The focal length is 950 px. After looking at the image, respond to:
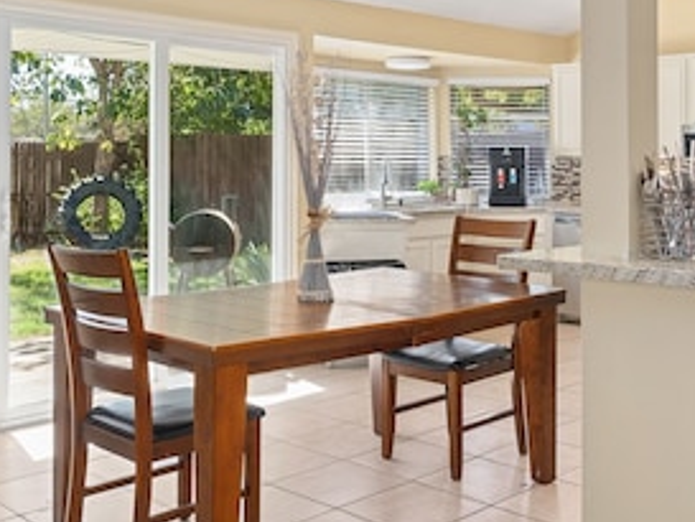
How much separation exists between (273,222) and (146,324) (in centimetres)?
255

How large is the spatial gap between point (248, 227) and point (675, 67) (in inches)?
120

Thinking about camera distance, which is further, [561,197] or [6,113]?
[561,197]

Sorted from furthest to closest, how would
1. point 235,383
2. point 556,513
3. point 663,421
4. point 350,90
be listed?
point 350,90
point 556,513
point 235,383
point 663,421

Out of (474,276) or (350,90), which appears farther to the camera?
(350,90)

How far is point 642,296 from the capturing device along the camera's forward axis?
2.03 meters

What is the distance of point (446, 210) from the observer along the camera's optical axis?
648 centimetres

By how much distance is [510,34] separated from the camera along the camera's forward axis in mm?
6733

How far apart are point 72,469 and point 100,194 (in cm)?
188

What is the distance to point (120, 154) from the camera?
15.3 feet

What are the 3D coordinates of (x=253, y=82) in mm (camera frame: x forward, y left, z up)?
(5209, 524, 997)

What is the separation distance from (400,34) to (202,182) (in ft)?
5.66

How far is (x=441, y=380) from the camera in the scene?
3632 millimetres

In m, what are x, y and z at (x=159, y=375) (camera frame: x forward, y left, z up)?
(4.96, 0.96, -0.57)

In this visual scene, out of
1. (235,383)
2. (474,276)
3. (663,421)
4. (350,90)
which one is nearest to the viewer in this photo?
(663,421)

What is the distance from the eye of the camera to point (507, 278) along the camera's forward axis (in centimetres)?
421

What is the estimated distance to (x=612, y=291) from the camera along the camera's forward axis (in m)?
2.08

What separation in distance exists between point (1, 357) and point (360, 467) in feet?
5.55

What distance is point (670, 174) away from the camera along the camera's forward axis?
2.07 metres

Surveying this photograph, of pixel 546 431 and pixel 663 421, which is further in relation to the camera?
pixel 546 431

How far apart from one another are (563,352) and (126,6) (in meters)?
3.34

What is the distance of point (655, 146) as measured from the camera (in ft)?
6.95

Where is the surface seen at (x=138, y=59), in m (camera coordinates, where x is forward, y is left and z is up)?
(4.67, 1.04, 1.01)
